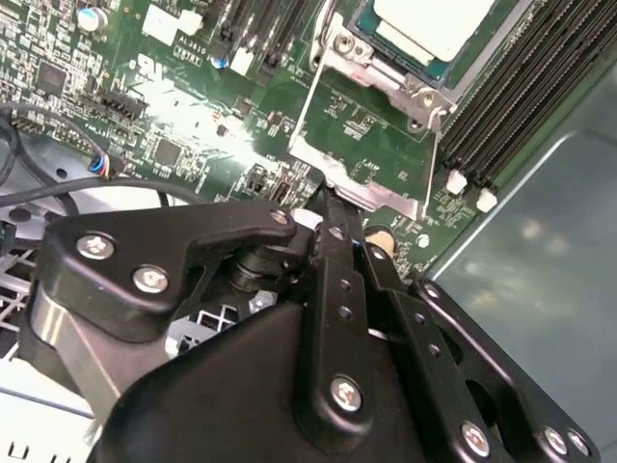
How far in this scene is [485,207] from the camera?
0.191m

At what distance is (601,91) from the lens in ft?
0.578

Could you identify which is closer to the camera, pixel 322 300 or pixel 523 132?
pixel 322 300

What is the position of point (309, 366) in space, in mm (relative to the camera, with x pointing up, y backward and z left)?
(-23, -66, -1)

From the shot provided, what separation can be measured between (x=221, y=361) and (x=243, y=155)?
144 mm

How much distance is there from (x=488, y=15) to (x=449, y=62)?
24mm

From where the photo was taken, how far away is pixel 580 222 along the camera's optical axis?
208 mm

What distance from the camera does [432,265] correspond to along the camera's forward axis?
0.231m

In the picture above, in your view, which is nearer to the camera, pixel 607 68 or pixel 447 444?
pixel 447 444

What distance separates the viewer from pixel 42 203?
0.219 m

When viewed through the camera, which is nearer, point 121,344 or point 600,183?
point 121,344

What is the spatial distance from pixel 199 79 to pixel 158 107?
0.024m

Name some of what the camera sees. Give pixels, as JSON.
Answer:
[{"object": "cpu cover", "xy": [378, 194]}]

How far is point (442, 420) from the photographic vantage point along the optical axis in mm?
67

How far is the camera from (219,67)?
0.167m

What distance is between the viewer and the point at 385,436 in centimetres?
6.6

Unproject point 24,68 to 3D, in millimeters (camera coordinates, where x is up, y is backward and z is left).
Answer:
(73, -169, 126)

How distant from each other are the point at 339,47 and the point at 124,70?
9.7 cm
